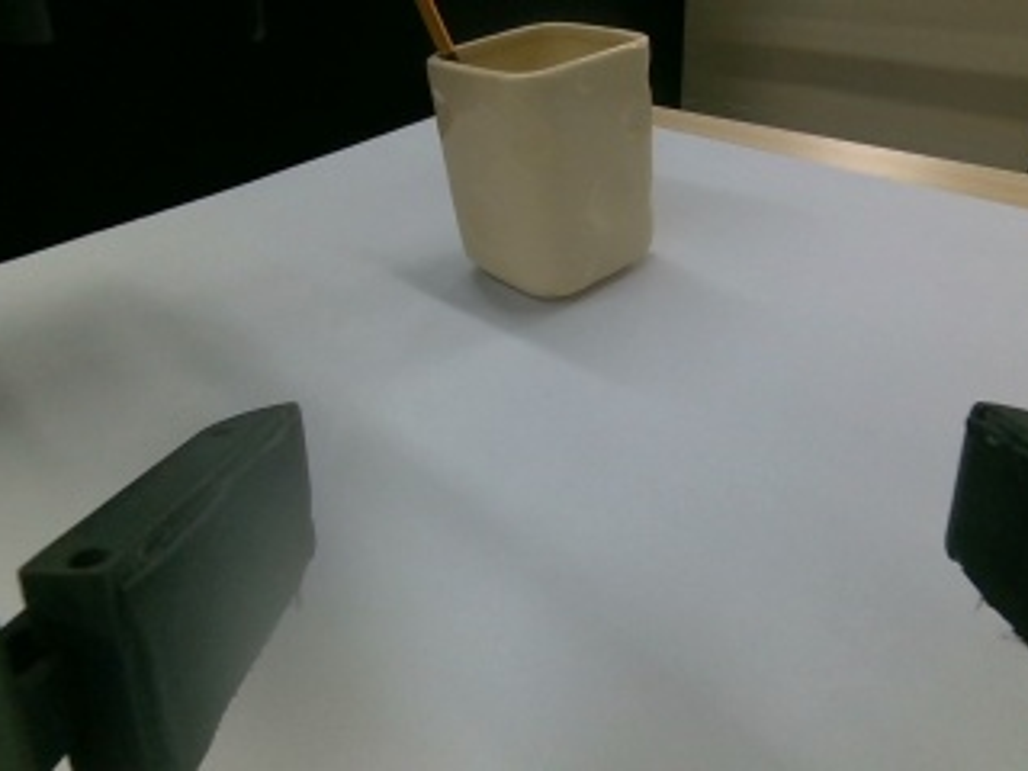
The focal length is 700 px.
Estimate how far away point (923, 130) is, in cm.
134.7
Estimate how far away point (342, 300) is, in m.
0.372
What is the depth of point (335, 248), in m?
0.428
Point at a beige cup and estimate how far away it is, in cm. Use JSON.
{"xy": [541, 101], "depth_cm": 28.2}
